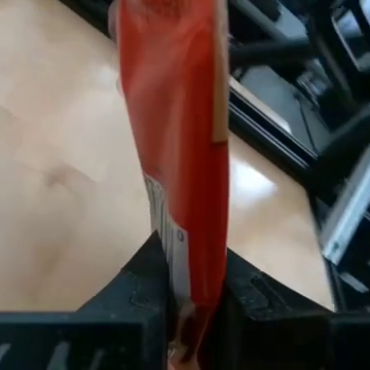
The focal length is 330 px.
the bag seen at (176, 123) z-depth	7 cm
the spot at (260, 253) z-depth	29 cm
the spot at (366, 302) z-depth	54 cm
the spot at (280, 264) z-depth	29 cm
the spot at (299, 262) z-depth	32 cm
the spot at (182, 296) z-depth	7 cm
